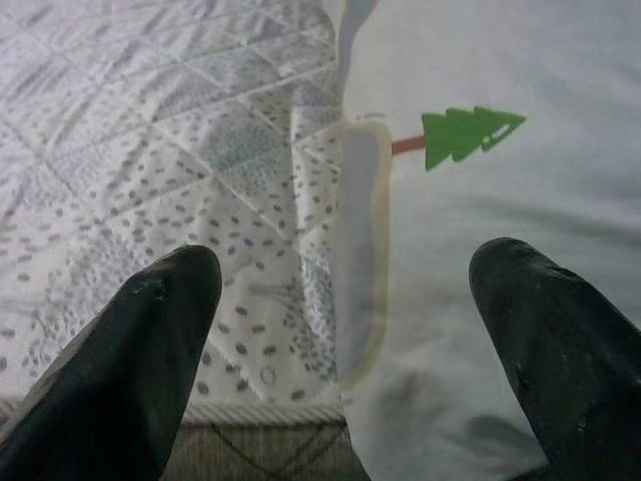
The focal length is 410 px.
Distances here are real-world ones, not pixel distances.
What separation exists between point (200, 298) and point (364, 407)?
0.13 meters

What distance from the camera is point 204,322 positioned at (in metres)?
0.09

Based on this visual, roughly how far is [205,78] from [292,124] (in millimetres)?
128

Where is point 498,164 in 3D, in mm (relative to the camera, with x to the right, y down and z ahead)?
(71, -30, 167)

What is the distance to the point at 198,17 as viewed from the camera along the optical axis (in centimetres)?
58.1

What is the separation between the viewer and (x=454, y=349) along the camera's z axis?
0.17 m

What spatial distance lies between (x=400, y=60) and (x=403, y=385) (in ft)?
0.59

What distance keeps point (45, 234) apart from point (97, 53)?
0.30 m

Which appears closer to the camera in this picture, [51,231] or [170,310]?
[170,310]

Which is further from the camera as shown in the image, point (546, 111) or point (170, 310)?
point (546, 111)

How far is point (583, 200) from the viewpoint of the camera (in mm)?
151

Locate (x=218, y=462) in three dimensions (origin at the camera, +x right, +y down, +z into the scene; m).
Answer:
(-0.058, 0.124, 0.226)

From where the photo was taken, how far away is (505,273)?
88mm

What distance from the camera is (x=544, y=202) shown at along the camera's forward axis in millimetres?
154

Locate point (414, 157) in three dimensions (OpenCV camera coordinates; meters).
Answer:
(0.042, -0.038, 0.191)

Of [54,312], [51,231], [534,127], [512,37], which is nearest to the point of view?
[534,127]

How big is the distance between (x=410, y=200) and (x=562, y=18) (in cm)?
12.9

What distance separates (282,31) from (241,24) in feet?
0.20

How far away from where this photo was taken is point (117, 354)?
0.06 m

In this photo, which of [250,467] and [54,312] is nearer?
[250,467]

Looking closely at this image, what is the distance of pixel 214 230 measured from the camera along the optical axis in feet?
1.02

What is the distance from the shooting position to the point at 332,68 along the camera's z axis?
510 mm

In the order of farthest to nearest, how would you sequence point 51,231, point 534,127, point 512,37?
point 51,231, point 512,37, point 534,127
